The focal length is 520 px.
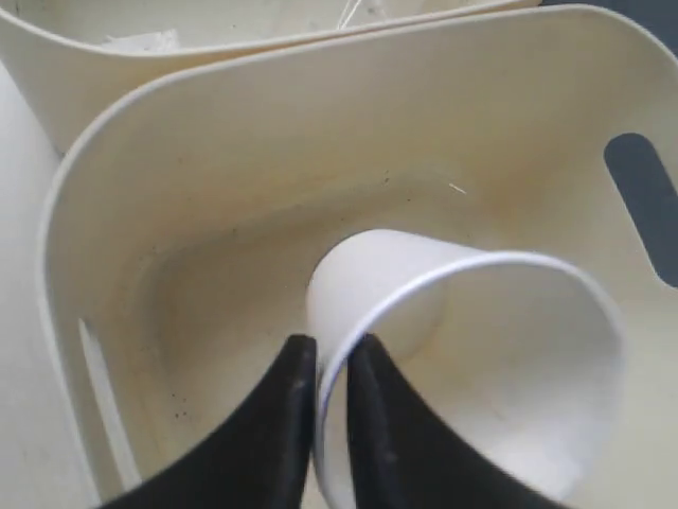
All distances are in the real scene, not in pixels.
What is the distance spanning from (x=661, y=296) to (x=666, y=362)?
0.03m

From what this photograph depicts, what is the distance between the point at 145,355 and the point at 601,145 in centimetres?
23.5

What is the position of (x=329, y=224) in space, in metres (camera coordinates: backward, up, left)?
(-0.293, 0.004, 0.004)

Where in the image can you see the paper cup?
(498, 351)

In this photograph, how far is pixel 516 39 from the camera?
0.646 feet

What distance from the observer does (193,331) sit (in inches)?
10.19

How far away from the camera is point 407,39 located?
17.1cm

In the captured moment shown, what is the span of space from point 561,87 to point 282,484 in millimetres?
217

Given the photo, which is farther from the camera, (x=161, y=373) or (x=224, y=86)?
(x=161, y=373)

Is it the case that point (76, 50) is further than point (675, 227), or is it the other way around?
point (675, 227)

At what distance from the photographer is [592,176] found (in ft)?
0.84

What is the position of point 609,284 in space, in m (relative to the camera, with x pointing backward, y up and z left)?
(-0.262, -0.026, -0.135)

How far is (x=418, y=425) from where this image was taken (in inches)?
3.14

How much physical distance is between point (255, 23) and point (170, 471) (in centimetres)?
28.9

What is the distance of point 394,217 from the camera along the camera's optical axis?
0.30 meters

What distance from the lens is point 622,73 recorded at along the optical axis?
0.22 meters

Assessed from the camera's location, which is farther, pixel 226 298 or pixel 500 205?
pixel 500 205

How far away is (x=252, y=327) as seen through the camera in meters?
0.27
